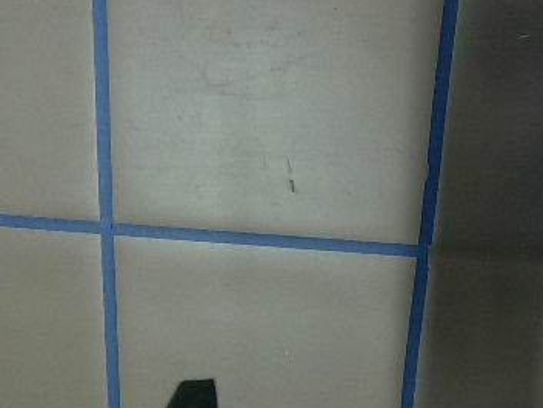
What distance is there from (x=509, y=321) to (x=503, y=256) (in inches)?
2.13

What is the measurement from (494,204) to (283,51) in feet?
0.61

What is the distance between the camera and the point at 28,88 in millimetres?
529

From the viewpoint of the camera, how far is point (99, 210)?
21.75 inches

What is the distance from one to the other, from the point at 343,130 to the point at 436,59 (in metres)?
0.08

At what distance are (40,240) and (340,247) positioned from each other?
228 millimetres

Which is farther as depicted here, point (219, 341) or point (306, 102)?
point (219, 341)

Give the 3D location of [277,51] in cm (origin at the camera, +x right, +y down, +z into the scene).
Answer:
(0.4, -10.5, 49.1)

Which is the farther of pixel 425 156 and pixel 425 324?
pixel 425 324

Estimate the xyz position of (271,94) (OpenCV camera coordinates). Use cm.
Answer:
(0.0, -7.7, 50.2)

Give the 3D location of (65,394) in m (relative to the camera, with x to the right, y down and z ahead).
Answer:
(-0.165, 0.154, 0.613)

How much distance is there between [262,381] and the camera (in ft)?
1.91

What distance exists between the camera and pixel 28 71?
0.52m

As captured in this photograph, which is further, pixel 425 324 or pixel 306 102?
pixel 425 324

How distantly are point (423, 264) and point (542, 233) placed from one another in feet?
0.30

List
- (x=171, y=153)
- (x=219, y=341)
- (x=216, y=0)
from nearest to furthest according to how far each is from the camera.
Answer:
(x=216, y=0), (x=171, y=153), (x=219, y=341)

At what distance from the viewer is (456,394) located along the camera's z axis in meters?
0.56

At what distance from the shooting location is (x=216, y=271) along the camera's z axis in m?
0.56

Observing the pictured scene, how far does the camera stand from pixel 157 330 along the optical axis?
58.0cm

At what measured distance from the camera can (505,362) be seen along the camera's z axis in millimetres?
543

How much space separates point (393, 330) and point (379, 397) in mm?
62

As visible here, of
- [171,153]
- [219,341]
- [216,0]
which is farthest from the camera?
[219,341]

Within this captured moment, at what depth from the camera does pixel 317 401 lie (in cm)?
58.0
